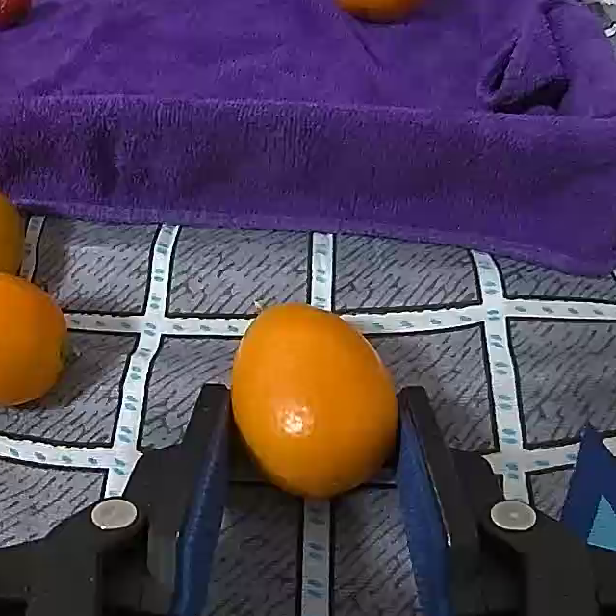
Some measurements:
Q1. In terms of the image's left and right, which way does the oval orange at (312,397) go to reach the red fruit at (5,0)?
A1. Left

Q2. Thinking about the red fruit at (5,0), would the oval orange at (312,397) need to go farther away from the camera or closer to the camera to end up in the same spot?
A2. Farther

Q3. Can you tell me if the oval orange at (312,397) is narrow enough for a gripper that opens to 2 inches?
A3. Yes

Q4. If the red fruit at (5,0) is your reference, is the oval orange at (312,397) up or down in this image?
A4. Down

